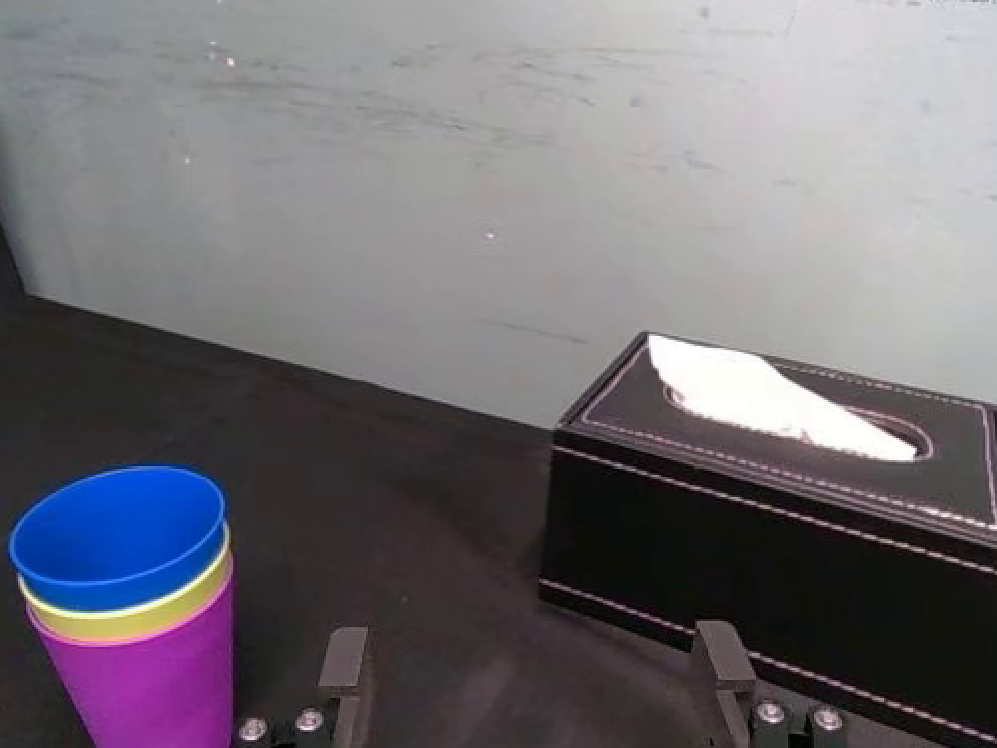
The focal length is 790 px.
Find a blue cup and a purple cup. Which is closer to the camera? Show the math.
Blue cup: at (119, 535), depth ≈ 28.2 cm
Purple cup: at (145, 704), depth ≈ 24.8 cm
Compare the depths: 24.8 < 28.2
Closer: purple cup
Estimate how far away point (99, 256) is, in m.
1.054
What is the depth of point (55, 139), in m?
1.003
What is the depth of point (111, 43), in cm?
89.7
